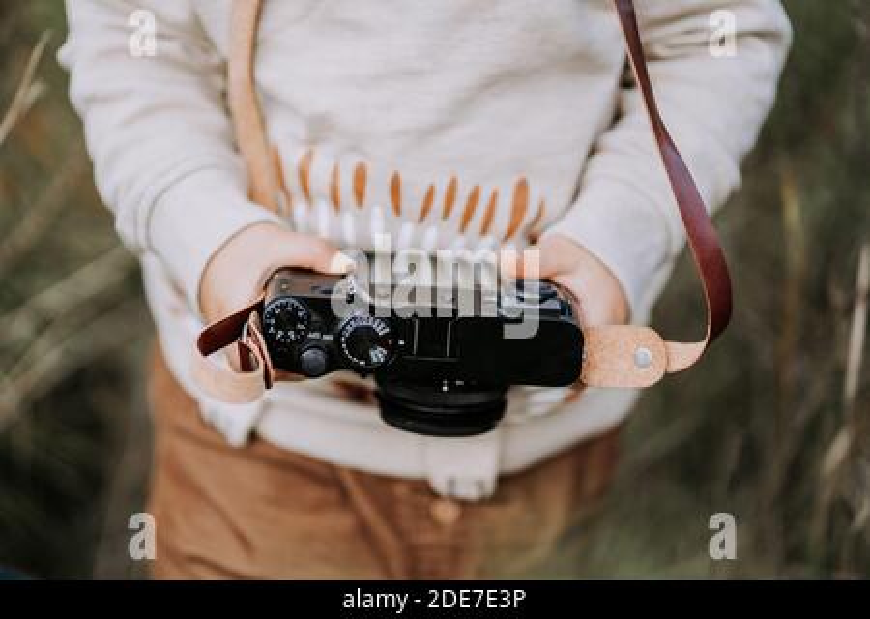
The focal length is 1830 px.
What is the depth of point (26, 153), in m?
1.049
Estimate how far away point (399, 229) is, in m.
0.775
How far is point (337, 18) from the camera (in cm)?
75.0
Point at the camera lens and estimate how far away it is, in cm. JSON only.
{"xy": [441, 409], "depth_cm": 72.6}
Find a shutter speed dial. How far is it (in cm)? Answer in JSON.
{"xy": [366, 341], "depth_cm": 68.8}
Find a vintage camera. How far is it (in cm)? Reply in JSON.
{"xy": [426, 343], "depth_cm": 69.9}
